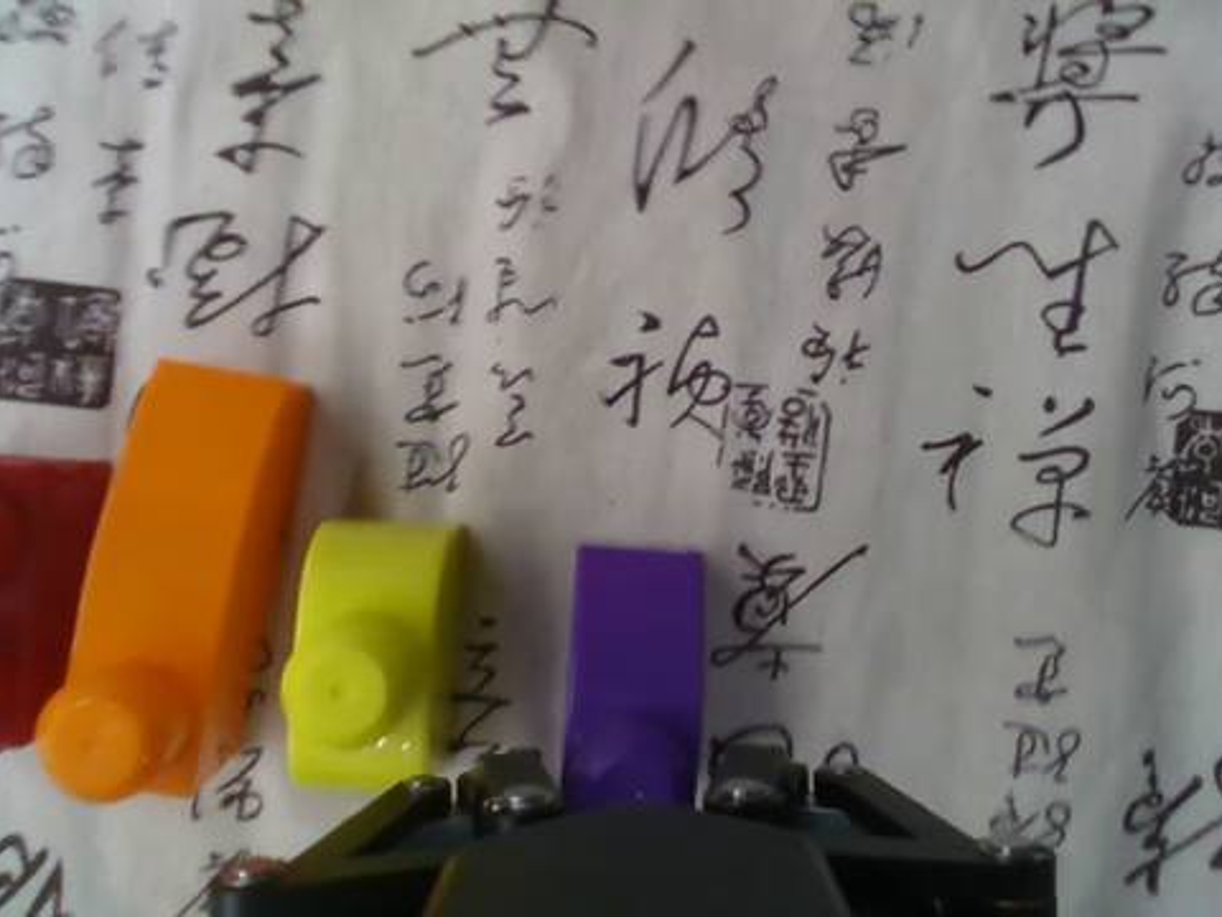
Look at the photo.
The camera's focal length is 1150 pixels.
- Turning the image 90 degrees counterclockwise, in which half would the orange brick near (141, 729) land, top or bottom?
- Bottom.
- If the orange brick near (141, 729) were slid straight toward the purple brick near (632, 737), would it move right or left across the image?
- Right.
